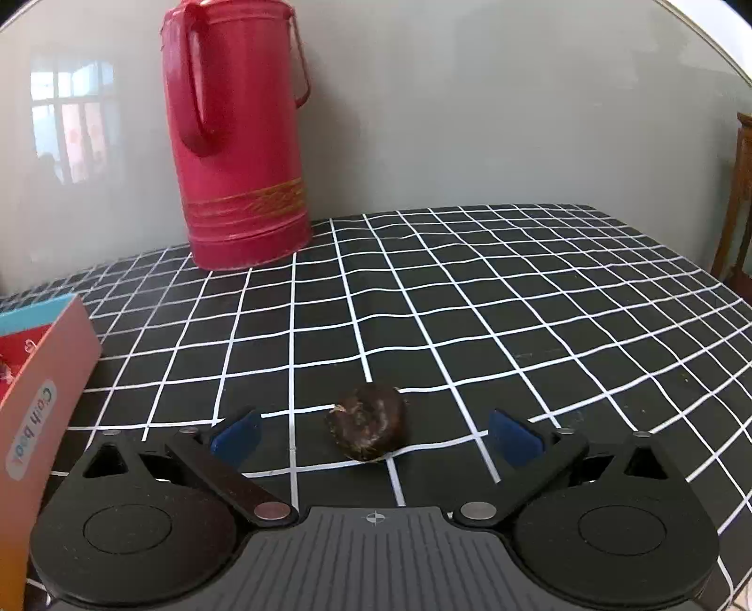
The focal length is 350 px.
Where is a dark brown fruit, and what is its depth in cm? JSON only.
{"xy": [366, 425], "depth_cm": 15.1}
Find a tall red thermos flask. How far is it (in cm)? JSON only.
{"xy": [225, 51], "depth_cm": 21.9}
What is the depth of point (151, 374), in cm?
21.0
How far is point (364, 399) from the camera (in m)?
0.158
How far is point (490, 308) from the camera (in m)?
0.261
